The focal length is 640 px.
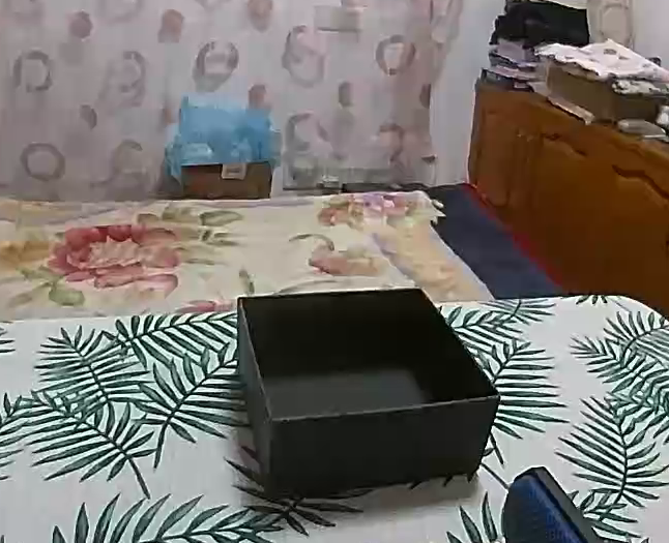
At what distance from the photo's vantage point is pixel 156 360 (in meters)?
0.43

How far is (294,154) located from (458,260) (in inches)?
42.85

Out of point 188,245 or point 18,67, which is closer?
point 188,245

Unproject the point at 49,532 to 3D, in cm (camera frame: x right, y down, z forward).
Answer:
(-14.3, 13.4, 28.3)

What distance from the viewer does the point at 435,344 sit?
0.41 metres

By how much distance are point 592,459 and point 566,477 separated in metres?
0.03

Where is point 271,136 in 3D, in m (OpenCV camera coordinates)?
(-0.212, -0.474, 2.186)

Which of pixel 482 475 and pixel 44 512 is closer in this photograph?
pixel 44 512

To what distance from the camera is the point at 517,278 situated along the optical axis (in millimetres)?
1289

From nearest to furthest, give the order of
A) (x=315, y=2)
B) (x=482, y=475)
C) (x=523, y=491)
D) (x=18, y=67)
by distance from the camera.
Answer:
(x=523, y=491) < (x=482, y=475) < (x=18, y=67) < (x=315, y=2)

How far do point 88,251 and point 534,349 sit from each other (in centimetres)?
101.6

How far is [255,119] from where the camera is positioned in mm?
2173

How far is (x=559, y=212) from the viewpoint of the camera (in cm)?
198.8

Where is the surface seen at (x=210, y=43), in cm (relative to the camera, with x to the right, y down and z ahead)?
(-41.0, -79.2, 207.5)

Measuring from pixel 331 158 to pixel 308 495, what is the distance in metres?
2.07

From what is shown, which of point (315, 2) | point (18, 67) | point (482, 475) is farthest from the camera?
point (315, 2)

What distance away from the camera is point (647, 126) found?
1.69m

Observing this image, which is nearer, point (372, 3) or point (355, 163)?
point (372, 3)

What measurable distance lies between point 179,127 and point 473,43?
1164mm

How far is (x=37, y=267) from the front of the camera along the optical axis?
1167mm

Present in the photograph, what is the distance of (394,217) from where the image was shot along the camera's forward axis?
1.54 m

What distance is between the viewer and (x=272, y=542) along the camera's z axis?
300mm

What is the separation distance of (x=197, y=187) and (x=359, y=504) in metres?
1.78
